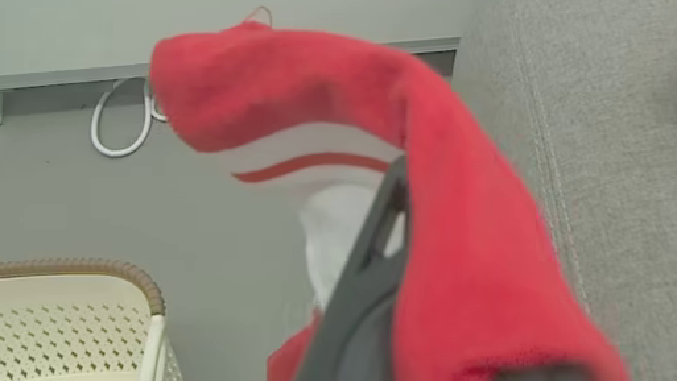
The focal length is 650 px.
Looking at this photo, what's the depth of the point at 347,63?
10.7 cm

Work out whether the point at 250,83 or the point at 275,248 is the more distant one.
The point at 275,248

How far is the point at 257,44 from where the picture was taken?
12.1 cm

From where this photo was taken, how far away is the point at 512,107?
35.2 cm

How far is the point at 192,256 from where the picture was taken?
73.5 cm

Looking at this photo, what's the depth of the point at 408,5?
76.9 cm

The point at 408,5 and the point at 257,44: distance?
68.5 cm

